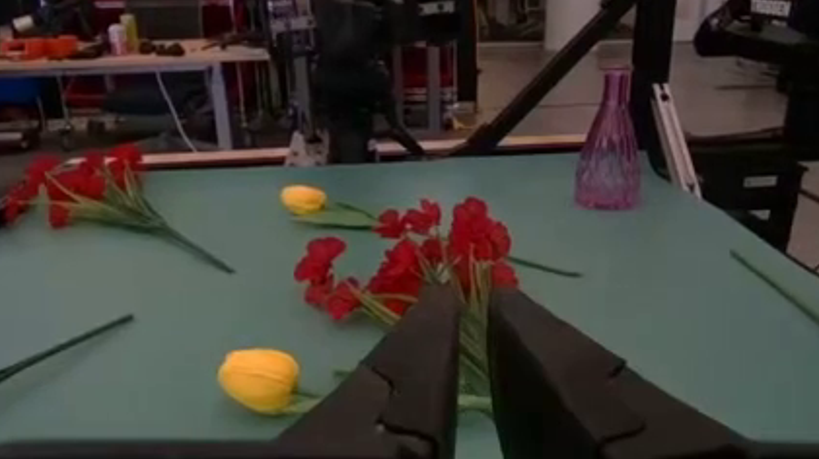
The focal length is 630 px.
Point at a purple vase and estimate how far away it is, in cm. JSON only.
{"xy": [605, 185], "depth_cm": 66.2}
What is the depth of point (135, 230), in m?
0.629
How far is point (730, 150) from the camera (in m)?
0.806
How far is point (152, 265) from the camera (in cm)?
55.3
